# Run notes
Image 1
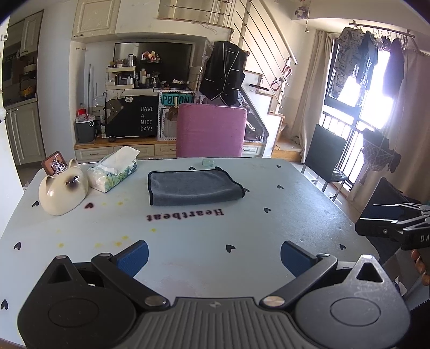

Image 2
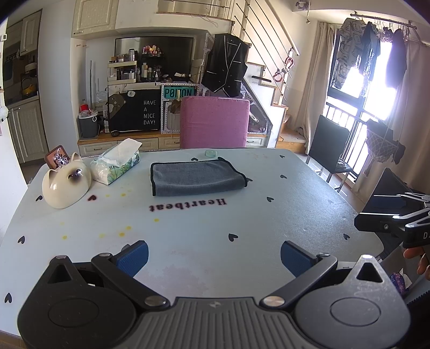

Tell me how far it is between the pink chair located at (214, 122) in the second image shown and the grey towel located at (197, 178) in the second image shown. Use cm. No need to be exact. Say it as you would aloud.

one hundred fifty-two centimetres

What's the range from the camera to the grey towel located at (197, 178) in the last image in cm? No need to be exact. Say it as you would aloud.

sixty-five centimetres

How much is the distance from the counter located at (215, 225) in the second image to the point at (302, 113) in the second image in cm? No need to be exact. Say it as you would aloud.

three hundred eight centimetres

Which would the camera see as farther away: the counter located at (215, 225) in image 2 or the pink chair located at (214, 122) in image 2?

the pink chair

